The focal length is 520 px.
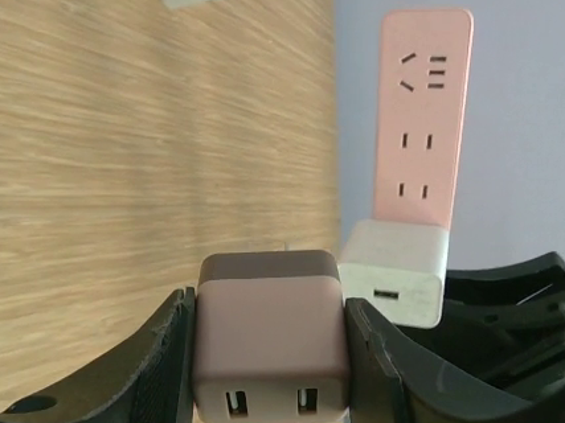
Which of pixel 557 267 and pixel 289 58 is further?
pixel 289 58

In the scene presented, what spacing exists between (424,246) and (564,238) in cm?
44.0

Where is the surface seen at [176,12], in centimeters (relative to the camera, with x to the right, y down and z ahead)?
(-7.6, -14.3, 38.2)

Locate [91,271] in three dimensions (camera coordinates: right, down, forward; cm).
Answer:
(-11.0, 3.5, 29.8)

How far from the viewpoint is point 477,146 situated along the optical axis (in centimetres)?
65.3

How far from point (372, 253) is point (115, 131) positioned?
0.569 feet

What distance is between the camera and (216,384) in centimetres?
11.9

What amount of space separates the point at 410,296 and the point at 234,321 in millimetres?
142

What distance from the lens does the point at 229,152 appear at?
0.440 meters

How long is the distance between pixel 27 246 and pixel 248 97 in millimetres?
263

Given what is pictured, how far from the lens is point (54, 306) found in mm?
273

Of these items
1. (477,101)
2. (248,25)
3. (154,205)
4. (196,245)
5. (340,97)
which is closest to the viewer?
(154,205)

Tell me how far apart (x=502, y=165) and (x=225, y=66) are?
15.04 inches

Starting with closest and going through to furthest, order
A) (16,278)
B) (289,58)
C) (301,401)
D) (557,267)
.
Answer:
(301,401)
(16,278)
(557,267)
(289,58)

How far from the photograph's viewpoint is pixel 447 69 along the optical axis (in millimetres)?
258

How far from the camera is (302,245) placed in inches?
22.45

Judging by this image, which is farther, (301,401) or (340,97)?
(340,97)

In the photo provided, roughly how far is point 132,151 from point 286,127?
237 mm

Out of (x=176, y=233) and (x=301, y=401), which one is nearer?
(x=301, y=401)

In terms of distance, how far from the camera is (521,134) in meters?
0.632

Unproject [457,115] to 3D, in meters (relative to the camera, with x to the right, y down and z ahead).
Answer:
(0.087, -0.048, 0.263)

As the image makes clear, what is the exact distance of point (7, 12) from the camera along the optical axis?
0.845 ft

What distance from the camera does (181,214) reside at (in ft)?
1.238
